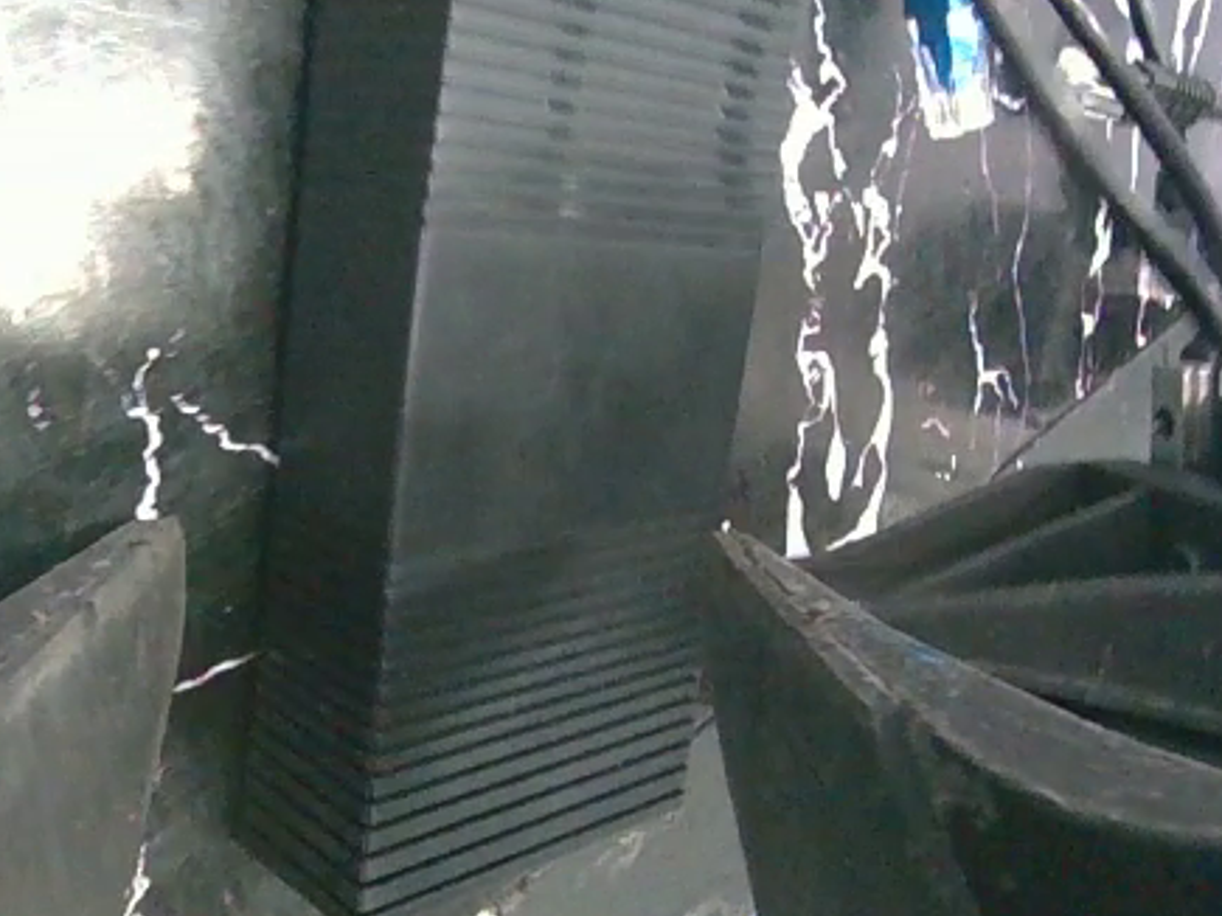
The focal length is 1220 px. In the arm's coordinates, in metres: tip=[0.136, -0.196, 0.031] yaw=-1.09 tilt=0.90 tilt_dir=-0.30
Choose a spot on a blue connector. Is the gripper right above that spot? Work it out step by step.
Blue connector: pixel (945, 23)
Spot straight below the gripper: (419, 544)
Error right in the image ≈ 0.141 m
Error up in the image ≈ 0.065 m
Image right, in the arm's axes = (cos(yaw), sin(yaw)) = (cos(-1.09), sin(-1.09)) = (0.462, -0.887)
Image up, in the arm's axes = (-sin(yaw), cos(yaw)) = (0.887, 0.462)
Move = error right × image right + error up × image up = 0.141 × (0.462, -0.887) + 0.065 × (0.887, 0.462) = (0.123, -0.095) m
Target = tip + move = (0.136, -0.196) + (0.123, -0.095) = (0.259, -0.291) m
Length of the move = √(0.123² + (-0.095)²) = 0.155 m
Lined up (within 0.02 m)? 0.155 ≥ 0.02, so no
